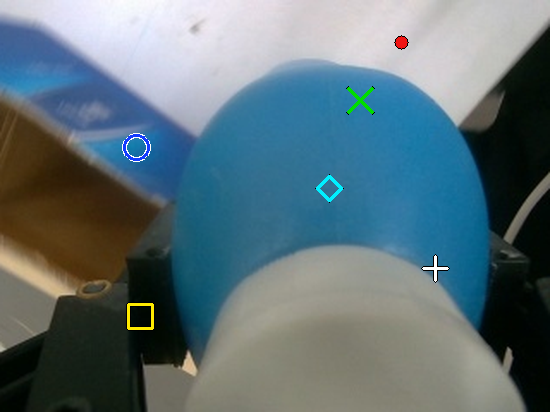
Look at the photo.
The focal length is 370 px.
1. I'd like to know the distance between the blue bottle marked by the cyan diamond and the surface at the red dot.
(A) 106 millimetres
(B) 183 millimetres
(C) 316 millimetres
C
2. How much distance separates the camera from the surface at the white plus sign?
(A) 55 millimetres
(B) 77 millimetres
B
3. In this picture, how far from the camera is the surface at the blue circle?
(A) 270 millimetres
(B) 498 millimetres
A
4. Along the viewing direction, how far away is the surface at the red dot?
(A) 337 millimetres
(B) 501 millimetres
A
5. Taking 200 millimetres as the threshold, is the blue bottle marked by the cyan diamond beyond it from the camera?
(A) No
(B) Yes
A
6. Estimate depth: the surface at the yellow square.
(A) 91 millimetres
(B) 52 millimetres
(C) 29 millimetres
A
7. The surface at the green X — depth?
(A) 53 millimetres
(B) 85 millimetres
B
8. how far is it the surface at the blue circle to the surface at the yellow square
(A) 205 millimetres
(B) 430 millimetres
A
